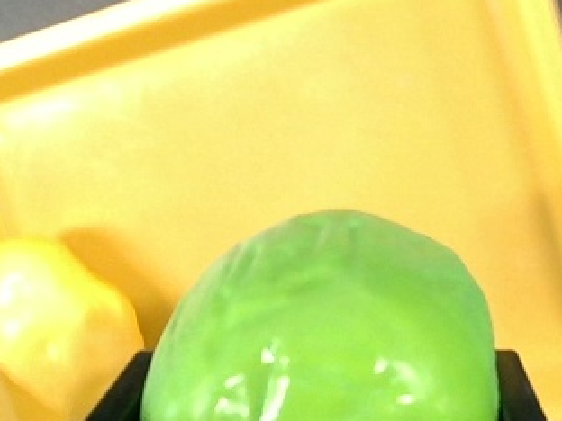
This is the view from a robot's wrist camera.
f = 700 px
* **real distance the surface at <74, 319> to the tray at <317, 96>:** 6 inches
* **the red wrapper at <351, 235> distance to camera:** can't see any red wrapper
